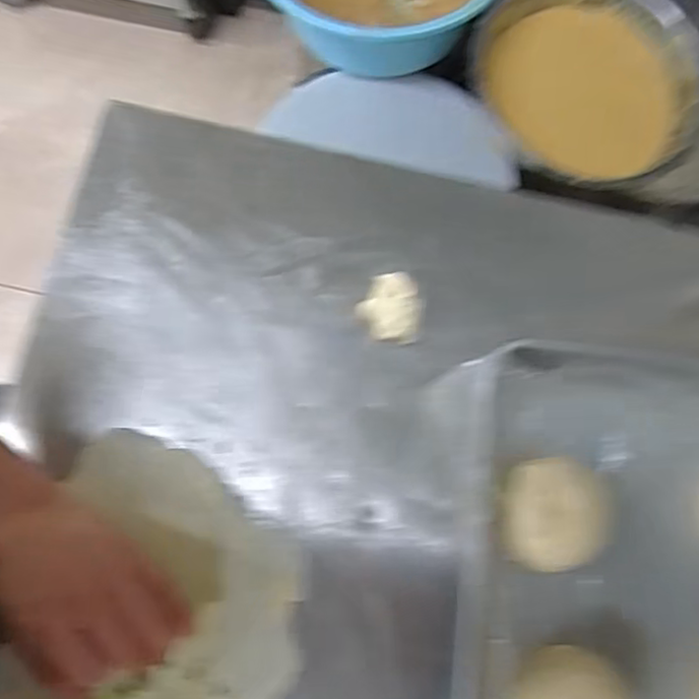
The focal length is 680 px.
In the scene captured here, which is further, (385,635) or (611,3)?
(611,3)

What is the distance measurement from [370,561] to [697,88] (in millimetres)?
799

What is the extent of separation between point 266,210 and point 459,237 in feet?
0.48

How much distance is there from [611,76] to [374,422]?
82.1 centimetres

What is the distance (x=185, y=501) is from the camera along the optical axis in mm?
468

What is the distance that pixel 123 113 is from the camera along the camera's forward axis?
51.9 cm

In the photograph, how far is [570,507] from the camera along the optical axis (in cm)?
43.4

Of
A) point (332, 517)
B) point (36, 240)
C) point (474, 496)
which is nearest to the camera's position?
point (474, 496)

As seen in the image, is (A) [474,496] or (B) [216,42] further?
(B) [216,42]

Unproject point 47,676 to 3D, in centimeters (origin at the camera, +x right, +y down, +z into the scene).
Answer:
(-16.6, 18.0, 37.8)

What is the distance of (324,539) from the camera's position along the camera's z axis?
1.534 ft

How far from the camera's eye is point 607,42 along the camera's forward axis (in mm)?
992

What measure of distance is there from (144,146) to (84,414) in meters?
0.21

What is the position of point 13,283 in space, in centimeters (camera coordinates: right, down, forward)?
(-68.4, -13.4, 138.7)

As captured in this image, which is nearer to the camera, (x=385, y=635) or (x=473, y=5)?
(x=385, y=635)

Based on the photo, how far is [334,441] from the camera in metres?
0.49

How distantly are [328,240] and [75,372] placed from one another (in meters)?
0.20

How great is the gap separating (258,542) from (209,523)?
36mm

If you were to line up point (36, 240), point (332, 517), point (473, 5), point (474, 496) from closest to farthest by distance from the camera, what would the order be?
point (474, 496) < point (332, 517) < point (473, 5) < point (36, 240)

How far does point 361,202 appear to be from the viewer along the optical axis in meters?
0.52

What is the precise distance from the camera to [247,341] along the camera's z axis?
49.2 cm

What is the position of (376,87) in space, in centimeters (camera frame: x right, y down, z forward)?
(4.1, -39.5, 101.8)

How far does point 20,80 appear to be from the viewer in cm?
147.9
